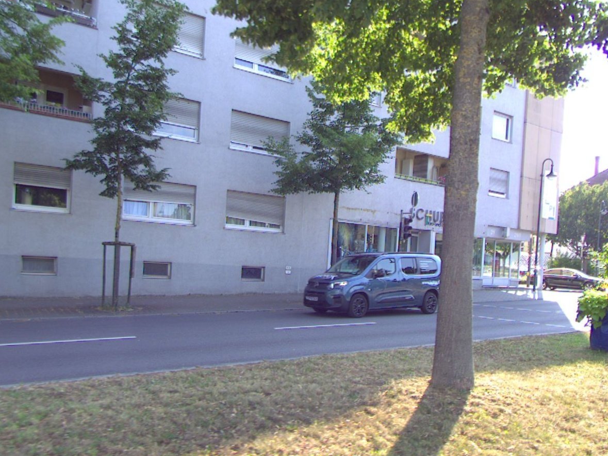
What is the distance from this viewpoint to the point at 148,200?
651 inches

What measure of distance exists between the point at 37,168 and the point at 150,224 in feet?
12.1

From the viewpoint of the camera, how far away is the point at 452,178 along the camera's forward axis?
5.22 metres

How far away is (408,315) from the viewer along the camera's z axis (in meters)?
13.7

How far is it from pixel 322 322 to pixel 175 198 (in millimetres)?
7914

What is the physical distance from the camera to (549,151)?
1147 inches

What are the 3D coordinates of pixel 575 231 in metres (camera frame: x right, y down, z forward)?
(24.06, 0.40, 46.68)

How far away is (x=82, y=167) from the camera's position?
50.1 feet

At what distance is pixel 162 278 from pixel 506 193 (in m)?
18.8

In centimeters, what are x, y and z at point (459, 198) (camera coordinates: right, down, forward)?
(155, -28, 525)

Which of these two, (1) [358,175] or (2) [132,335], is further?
(1) [358,175]

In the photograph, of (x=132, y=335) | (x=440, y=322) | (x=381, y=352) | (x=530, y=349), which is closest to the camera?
(x=440, y=322)

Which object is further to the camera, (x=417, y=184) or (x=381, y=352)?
(x=417, y=184)

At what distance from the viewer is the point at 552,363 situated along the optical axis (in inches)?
267

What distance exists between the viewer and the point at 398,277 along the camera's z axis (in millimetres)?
14966

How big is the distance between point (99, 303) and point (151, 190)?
448 cm

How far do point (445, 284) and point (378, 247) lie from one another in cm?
1741

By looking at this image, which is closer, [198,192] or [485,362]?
[485,362]

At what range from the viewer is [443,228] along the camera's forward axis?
5.30 metres

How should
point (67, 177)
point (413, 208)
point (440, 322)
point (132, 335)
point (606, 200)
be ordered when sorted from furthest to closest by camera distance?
point (606, 200)
point (413, 208)
point (67, 177)
point (132, 335)
point (440, 322)

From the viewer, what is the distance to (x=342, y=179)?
1874 cm

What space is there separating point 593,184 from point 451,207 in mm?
50808

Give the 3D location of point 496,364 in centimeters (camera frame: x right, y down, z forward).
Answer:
(246, 169, 657)
